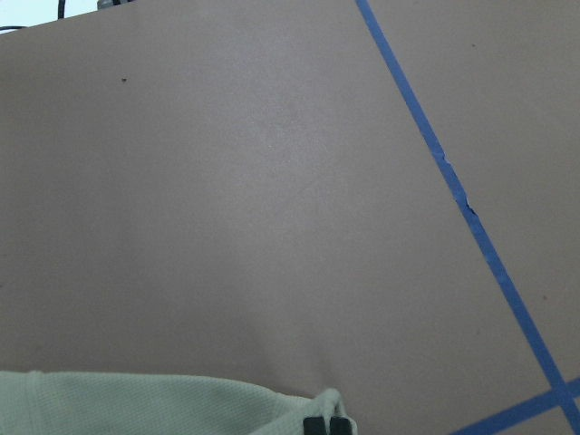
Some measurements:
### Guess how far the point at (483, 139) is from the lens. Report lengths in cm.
33.1 cm

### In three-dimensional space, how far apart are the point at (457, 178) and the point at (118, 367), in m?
0.271 m

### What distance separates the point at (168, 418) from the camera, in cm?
25.4 cm

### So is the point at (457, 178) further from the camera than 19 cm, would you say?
yes

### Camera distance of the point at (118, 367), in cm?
26.3 cm

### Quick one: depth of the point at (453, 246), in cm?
29.9 cm

